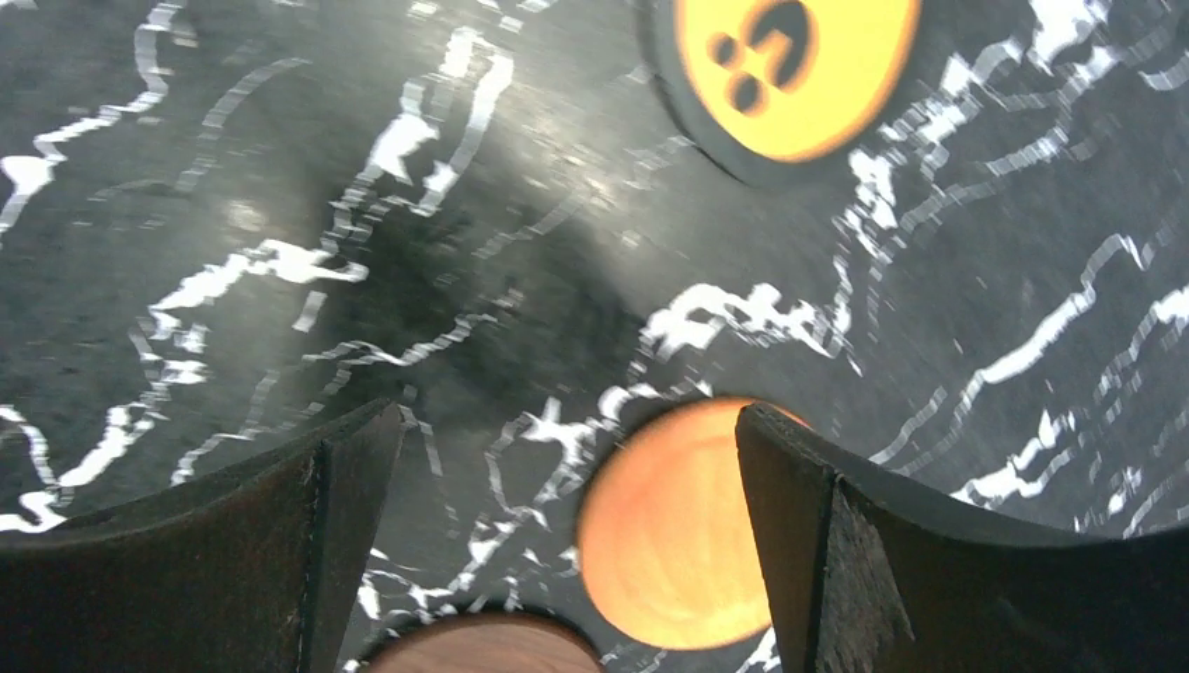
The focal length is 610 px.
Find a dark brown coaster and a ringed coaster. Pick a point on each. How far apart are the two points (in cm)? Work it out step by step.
Dark brown coaster: pixel (481, 644), depth ≈ 18.9 cm
Ringed coaster: pixel (778, 69), depth ≈ 16.0 cm
Difference across the image ≈ 18.7 cm
Depth difference = 18.9 - 16.0 = 2.9 cm
Distance = sqrt(difference across the image^2 + depth difference^2) = sqrt(18.7^2 + 2.9^2) = 18.9 cm
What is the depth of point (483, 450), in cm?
17.6
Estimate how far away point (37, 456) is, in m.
0.149
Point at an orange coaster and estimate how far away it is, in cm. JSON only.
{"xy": [666, 543], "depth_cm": 19.2}
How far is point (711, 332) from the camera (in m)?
0.181
